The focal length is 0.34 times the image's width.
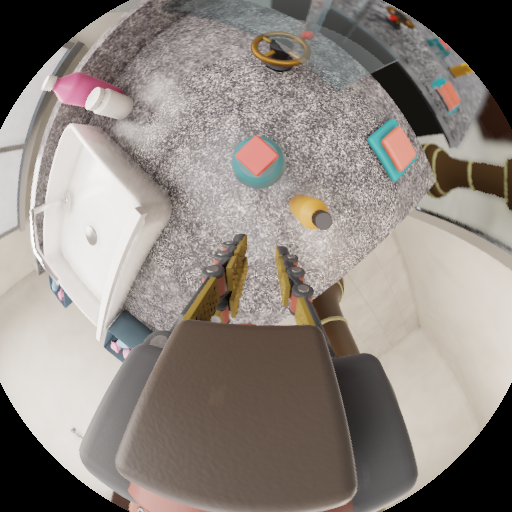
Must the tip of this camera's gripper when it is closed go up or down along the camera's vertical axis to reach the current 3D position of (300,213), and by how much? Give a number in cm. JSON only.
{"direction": "up", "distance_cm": 7.1}

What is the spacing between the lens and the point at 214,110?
27.6 centimetres

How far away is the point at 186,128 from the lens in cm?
29.3

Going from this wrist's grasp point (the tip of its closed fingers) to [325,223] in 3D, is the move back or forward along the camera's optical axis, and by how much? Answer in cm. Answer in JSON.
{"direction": "forward", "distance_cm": 4.7}

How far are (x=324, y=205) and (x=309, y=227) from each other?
0.043m

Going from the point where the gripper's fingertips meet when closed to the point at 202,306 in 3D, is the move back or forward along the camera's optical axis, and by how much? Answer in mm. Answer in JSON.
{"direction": "back", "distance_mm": 90}

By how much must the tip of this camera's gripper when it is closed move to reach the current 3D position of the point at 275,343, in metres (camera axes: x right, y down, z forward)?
(-0.001, 0.010, -0.141)

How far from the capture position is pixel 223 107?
273 millimetres

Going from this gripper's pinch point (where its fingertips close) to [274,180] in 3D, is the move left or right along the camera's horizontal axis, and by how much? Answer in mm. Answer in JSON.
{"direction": "right", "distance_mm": 31}

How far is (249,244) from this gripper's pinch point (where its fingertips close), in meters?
0.238

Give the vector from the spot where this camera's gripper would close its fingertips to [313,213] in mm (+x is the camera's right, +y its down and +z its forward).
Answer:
(76, -65, 59)

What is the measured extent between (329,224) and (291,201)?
14.1 cm

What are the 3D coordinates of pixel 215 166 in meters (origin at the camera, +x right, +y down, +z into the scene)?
(-0.088, -0.194, 0.332)

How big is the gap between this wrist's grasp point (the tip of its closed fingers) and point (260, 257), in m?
0.248

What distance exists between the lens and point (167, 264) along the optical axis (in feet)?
1.435

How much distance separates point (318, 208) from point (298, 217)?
39 millimetres

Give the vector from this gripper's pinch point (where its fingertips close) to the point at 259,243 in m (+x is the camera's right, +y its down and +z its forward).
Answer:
(0.003, -0.035, 0.233)

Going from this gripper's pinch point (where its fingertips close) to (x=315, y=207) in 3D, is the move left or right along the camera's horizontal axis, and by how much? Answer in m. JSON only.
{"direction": "right", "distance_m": 0.084}

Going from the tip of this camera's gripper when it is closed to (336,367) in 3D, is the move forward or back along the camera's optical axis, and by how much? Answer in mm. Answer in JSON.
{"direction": "back", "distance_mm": 129}

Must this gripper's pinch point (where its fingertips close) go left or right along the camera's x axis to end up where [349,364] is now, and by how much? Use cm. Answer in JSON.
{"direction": "right", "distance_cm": 2.4}
